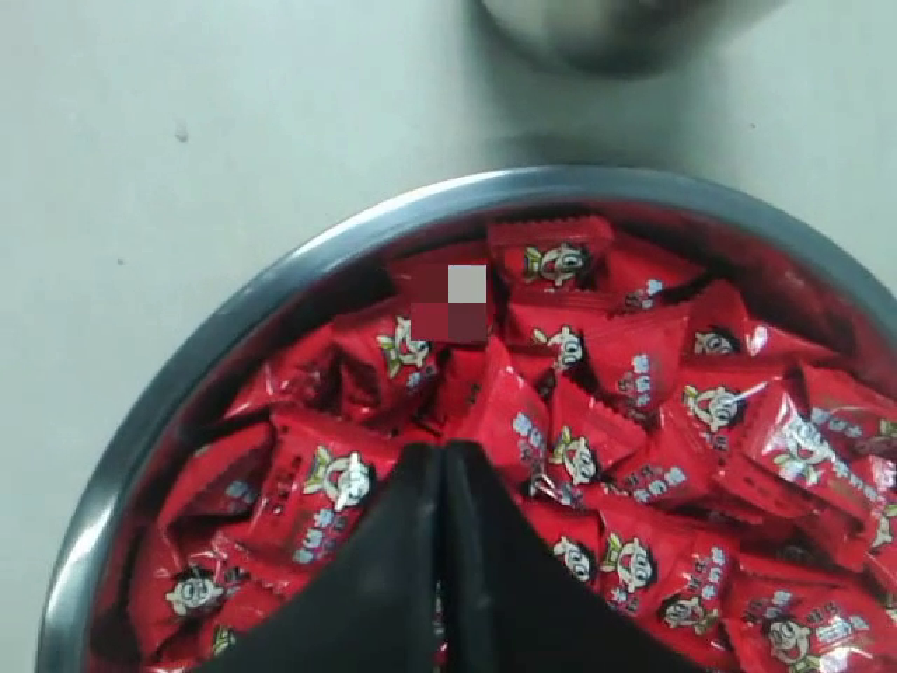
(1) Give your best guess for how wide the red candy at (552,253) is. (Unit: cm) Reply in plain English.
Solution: Measured across, the red candy at (552,253) comes to 2.6 centimetres.
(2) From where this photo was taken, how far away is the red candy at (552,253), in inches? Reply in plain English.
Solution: The z-distance from the camera to the red candy at (552,253) is 6.5 inches.
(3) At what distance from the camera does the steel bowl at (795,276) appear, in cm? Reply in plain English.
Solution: The steel bowl at (795,276) is at a depth of 17.2 centimetres.
